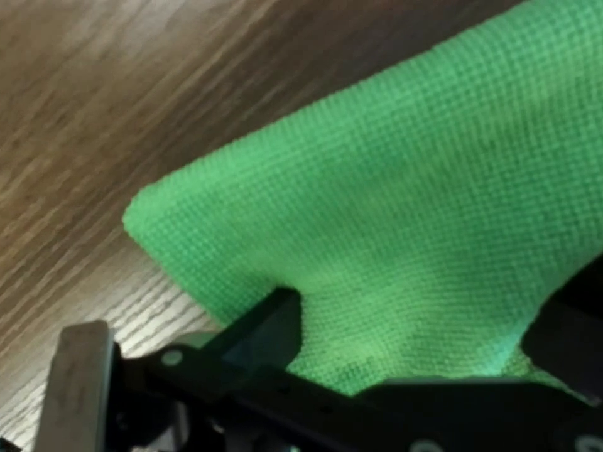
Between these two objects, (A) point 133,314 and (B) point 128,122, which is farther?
(A) point 133,314

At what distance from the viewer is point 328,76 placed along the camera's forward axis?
0.387 feet

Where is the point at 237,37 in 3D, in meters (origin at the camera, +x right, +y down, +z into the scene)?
(-0.016, -0.047, 0.116)

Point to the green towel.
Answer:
(398,188)

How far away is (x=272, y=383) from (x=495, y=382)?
4.8 cm

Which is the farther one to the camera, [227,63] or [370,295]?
[370,295]

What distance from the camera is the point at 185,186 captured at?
127 mm

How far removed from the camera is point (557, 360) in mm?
121

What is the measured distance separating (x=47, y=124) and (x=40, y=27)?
2.5 centimetres

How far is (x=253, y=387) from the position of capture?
9.3 cm

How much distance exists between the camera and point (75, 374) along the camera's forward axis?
0.095 meters

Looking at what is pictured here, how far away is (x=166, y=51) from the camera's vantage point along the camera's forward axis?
0.118 meters

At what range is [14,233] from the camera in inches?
5.69

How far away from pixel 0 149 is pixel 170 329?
7.3cm

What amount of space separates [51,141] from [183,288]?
0.179 ft

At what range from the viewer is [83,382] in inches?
3.67

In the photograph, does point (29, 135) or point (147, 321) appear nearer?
point (29, 135)

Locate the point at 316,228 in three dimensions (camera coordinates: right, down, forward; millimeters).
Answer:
(4, 1, 126)
